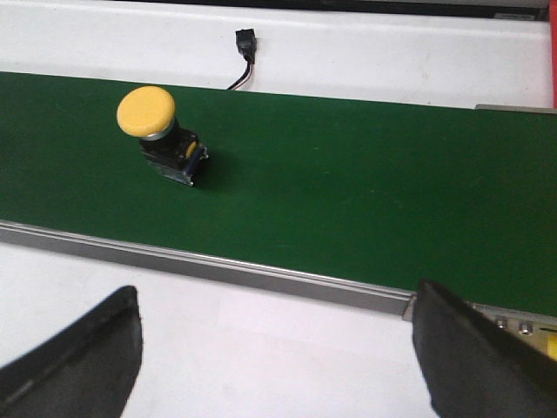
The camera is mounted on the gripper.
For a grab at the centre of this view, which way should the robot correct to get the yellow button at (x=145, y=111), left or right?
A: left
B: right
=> A: left
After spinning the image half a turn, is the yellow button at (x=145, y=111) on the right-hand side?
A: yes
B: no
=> A: yes
